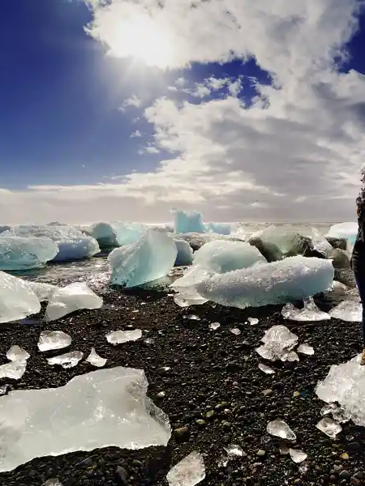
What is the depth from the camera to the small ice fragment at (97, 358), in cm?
327.0
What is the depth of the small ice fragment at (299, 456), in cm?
201.4
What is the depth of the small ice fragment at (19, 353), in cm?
336.7
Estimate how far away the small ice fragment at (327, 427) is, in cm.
225.2
